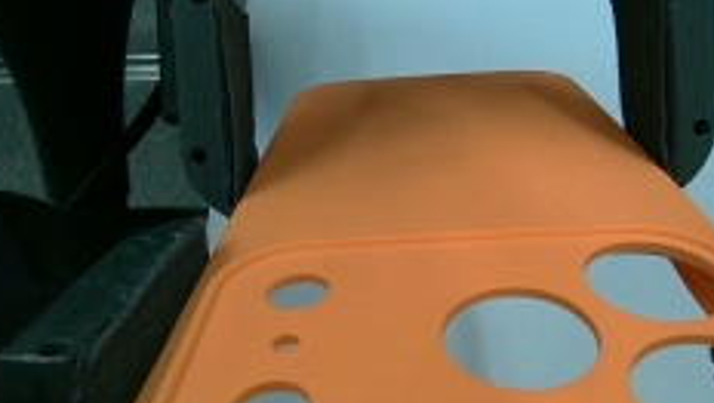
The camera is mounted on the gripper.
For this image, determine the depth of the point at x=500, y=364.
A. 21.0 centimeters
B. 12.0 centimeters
A
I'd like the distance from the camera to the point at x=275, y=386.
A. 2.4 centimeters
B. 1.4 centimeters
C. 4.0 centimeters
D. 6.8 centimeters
D
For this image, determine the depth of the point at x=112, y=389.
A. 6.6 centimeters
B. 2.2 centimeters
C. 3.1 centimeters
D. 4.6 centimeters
A
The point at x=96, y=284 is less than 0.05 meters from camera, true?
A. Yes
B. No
B
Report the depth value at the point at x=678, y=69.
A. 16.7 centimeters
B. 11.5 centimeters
B
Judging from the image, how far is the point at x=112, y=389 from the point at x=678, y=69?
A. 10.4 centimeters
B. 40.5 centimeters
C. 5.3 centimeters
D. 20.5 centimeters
A
